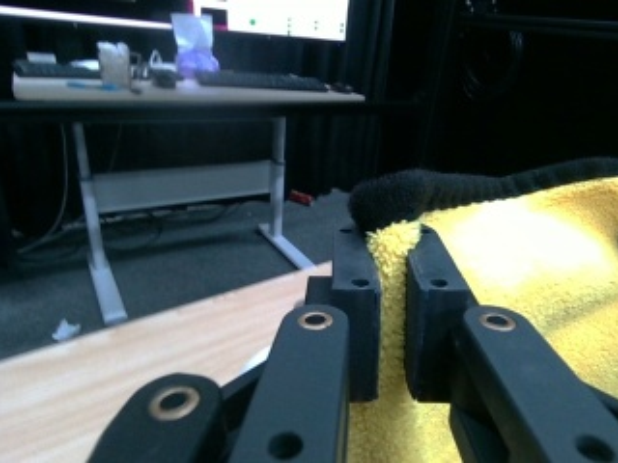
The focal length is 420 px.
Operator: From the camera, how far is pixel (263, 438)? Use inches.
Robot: 1.9 inches.
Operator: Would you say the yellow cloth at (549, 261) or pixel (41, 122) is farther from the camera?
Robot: Pixel (41, 122).
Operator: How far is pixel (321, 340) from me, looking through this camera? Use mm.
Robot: 66 millimeters.
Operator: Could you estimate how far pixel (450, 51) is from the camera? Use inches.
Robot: 54.7 inches.
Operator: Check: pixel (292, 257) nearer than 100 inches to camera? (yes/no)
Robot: Yes.
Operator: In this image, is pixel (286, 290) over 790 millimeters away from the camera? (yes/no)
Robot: No.
